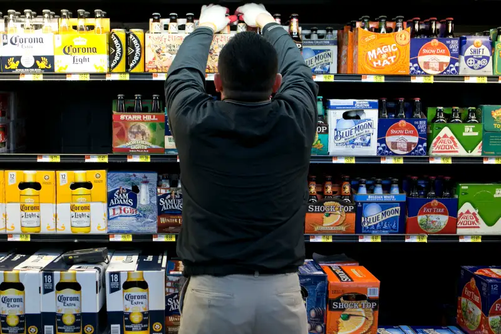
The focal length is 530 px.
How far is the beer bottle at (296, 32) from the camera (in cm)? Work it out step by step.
Edge pixels: (295, 13), (300, 51)
Actual size ≈ 23.5 cm
Size in pixels = √((300 − 295)² + (51 − 13)²) = 38 px
Depth = focal length × actual size ÷ size in pixels = 530 × 23.5 ÷ 38 = 327.8 cm
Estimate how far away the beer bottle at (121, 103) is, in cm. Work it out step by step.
Edge pixels: (121, 94), (121, 112)
Actual size ≈ 11.6 cm
Size in pixels = 112 − 94 = 18 px
Depth = focal length × actual size ÷ size in pixels = 530 × 11.6 ÷ 18 = 341.6 cm
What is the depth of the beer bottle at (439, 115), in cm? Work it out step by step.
Edge pixels: (439, 106), (439, 123)
Actual size ≈ 10.6 cm
Size in pixels = 123 − 106 = 17 px
Depth = focal length × actual size ÷ size in pixels = 530 × 10.6 ÷ 17 = 330.5 cm
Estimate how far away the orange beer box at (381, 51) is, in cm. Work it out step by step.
Edge pixels: (353, 51), (409, 51)
Actual size ≈ 34.4 cm
Size in pixels = 409 − 353 = 56 px
Depth = focal length × actual size ÷ size in pixels = 530 × 34.4 ÷ 56 = 325.6 cm
